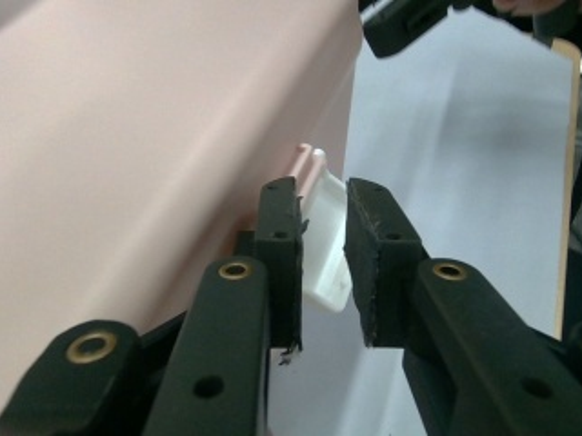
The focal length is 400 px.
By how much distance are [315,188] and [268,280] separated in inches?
2.65

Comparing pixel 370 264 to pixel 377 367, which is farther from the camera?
pixel 377 367

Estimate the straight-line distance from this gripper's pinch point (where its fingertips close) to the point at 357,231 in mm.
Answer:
18

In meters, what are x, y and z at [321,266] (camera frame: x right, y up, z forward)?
(0.009, -0.015, 0.122)

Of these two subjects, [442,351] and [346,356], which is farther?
[346,356]

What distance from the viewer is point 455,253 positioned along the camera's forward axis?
0.826 feet

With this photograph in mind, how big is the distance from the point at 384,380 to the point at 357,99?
232 millimetres

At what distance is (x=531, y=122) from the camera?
31.7 centimetres

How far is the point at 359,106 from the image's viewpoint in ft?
1.106

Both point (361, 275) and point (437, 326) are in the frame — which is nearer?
point (437, 326)

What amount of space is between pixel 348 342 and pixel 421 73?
261 mm

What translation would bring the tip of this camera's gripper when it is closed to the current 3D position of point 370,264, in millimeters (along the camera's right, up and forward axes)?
(11, -14, -24)

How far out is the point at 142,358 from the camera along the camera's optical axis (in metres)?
0.064

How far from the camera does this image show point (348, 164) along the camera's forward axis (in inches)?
11.78

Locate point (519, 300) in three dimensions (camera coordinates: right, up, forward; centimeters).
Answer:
(13.7, -5.0, 23.3)

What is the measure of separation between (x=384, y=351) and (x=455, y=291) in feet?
0.534

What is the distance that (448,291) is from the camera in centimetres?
6.9

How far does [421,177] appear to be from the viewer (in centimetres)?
28.9

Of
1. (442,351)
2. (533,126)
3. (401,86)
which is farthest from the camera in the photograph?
(401,86)

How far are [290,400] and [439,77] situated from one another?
301 mm

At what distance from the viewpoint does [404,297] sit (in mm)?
81

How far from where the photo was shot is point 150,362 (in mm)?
69

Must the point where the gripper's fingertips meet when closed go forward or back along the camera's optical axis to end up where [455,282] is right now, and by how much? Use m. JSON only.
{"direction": "back", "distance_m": 0.036}

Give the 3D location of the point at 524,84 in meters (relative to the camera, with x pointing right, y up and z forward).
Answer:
(0.207, 0.119, 0.345)

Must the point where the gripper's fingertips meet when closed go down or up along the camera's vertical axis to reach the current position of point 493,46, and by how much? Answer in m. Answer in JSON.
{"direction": "up", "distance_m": 0.163}

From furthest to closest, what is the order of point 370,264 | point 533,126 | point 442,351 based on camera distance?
point 533,126, point 370,264, point 442,351

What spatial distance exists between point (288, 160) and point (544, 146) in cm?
25.9
